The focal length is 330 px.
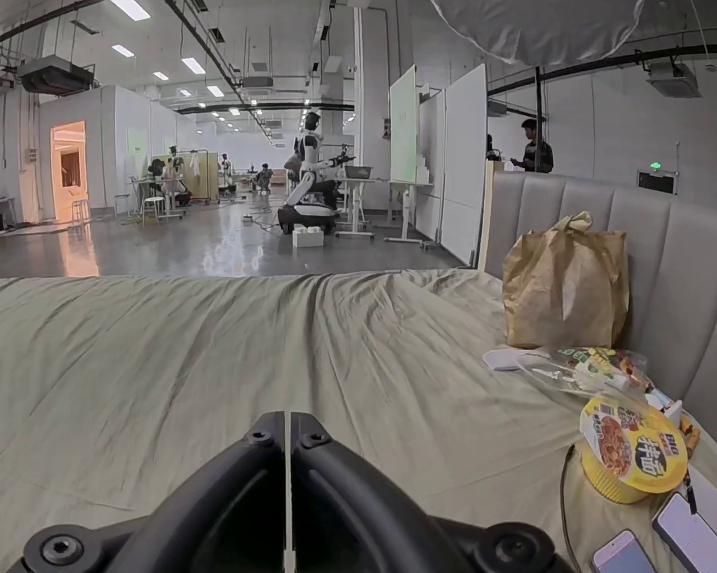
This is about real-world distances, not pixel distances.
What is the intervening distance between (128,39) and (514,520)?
27.700 feet

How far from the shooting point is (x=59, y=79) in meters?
3.52

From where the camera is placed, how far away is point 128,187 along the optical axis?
5506mm

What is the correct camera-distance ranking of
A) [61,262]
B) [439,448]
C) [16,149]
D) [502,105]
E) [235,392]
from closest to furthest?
1. [439,448]
2. [235,392]
3. [61,262]
4. [16,149]
5. [502,105]

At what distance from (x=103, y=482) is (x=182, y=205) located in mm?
7112

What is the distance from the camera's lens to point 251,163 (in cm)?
652.9

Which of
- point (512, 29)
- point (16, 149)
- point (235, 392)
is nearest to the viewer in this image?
point (235, 392)

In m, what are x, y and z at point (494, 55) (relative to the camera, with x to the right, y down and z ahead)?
(0.543, -0.815, 0.936)

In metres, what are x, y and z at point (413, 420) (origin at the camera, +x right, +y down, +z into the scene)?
(0.081, 0.182, 0.425)

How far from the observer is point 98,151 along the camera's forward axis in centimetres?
489.5

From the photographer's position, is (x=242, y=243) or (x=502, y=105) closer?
(x=242, y=243)

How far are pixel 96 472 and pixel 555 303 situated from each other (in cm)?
75.9

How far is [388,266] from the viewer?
9.687 feet

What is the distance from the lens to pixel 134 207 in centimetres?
548.7

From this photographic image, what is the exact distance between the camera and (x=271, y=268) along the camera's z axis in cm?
274.8

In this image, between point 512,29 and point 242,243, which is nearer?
point 512,29

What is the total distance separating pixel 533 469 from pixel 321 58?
772.3cm

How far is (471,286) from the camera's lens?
0.96m

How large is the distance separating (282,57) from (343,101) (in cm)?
185.6

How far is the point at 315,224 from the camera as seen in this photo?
12.618 feet

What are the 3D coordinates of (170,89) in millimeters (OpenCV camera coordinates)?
(-4204, -4720, 5792)

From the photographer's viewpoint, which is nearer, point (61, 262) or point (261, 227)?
point (61, 262)

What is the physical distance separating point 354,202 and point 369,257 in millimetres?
1158
